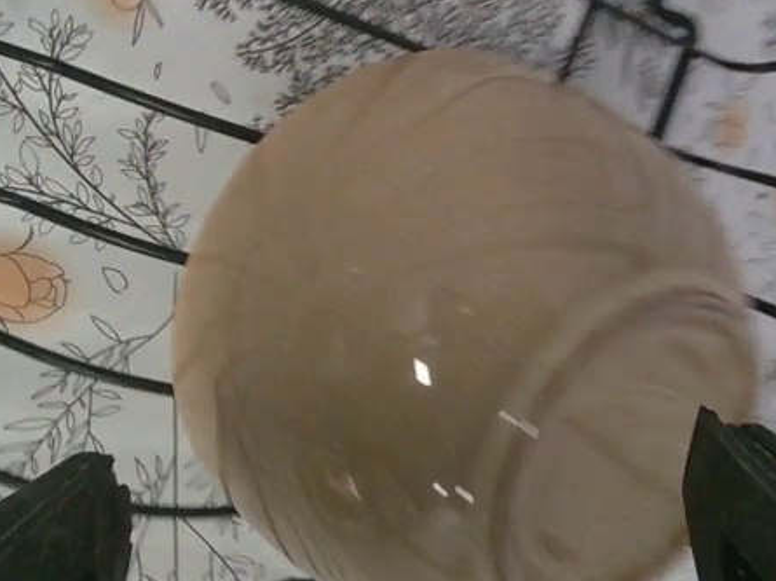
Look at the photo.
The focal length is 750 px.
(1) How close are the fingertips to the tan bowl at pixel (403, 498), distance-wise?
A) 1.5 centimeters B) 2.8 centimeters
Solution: A
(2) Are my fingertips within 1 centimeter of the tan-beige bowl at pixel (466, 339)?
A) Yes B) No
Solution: B
